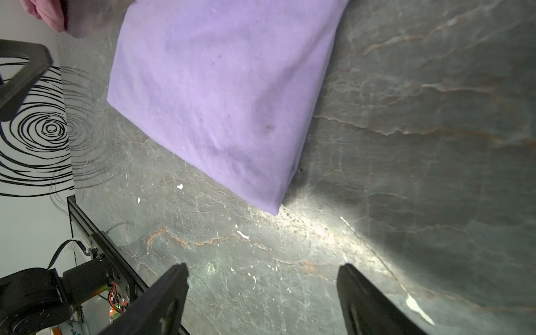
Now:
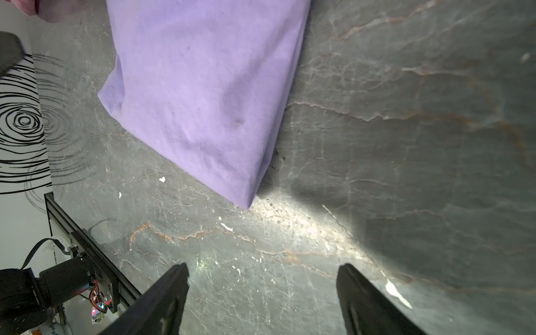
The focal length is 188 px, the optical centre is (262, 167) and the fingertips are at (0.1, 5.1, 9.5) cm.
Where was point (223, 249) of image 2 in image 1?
[239, 256]
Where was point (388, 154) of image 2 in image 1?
[408, 168]
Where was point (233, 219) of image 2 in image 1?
[249, 228]
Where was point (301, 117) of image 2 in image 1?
[318, 130]
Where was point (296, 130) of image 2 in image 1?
[313, 142]
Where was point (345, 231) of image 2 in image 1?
[363, 243]
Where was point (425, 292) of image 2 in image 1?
[448, 309]
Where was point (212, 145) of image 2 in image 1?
[241, 151]
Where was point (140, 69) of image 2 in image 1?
[164, 76]
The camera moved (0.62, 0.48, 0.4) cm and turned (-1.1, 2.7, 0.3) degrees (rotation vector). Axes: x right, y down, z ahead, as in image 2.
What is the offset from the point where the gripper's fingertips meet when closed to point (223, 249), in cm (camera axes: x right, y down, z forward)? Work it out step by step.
In image 1: (239, 256)
Lens distortion: small
With the camera's turn undone = (239, 256) rotated by (1.1, -2.7, -0.3) degrees = (231, 252)
Shift in x = 231 - 223 = 8 px, too small to triangulate
Estimated depth ≈ 17.5 cm
Right of the camera ≈ -3.7 cm
Down from the camera ≈ 7.2 cm
From the fingertips = (right, down, depth) - fingertips = (-3.7, 7.2, 17.5) - (0.1, 5.1, 9.5) = (-3.8, 2.1, 8.0) cm
Would closing now pinch that exact spot? no
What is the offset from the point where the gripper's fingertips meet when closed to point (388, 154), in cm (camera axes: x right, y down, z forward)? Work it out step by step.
In image 1: (408, 168)
Lens distortion: small
With the camera's turn undone = (408, 168) rotated by (1.1, -2.7, -0.3) degrees = (394, 164)
Shift in y = 164 - 154 = 10 px
Pixels from centre = 164 - 167 = -3 px
Depth = (focal length × move down - pixels from centre × move ahead) / shift = (188 × 0.48 - (-3) × 0.4) / 10 = (90.24 - (-1.2)) / 10 = 91.44 / 10 = 9.1 cm
Right of the camera = (x - centre x) × depth / focal length = (388 - 262) × 9.1 / 188 = 6.1 cm
Down from the camera = (y - centre y) × depth / focal length = (154 - 167) × 9.1 / 188 = -0.6 cm
From the fingertips = (right, down, depth) - fingertips = (6.1, -0.6, 9.1) - (0.1, 5.1, 9.5) = (6.0, -5.7, -0.4) cm
Would closing now pinch that exact spot? no
